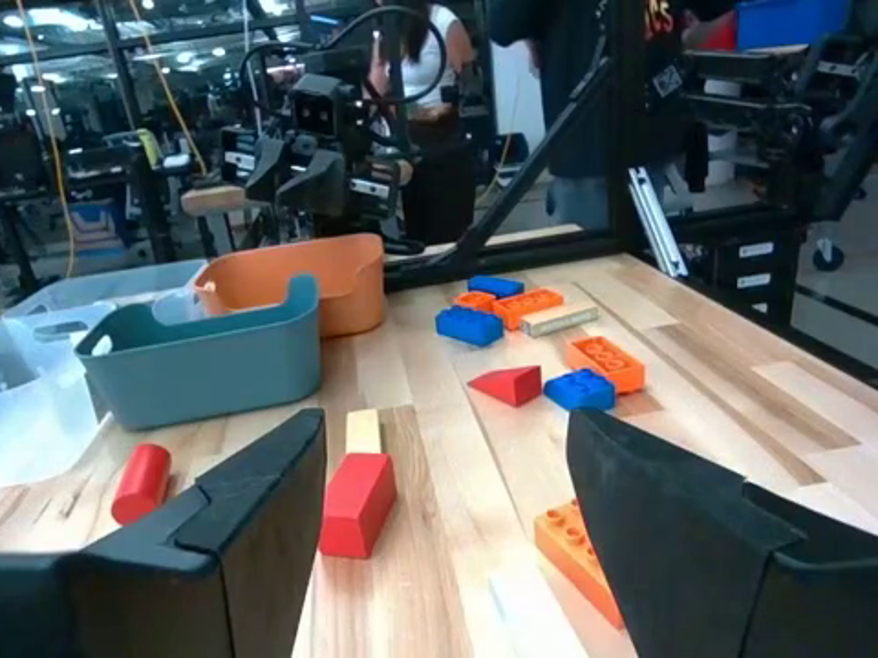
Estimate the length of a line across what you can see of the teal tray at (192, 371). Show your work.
Physical span ~ 18.8 cm
Edges: (89, 375), (320, 335)
Span in the image = sqrt((320 - 89)**2 + (375 - 335)**2) = 234 px
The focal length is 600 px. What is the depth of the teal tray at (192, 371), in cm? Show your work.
Depth = focal length * physical span / span in the image = 600 * 18.8 / 234 = 48.2 cm
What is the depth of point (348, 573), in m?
0.327
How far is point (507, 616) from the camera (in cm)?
28.6
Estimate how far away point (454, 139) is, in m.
2.133
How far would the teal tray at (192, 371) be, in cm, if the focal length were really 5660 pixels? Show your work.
Depth = focal length * physical span / span in the image = 5660 * 18.8 / 234 = 454.7 cm
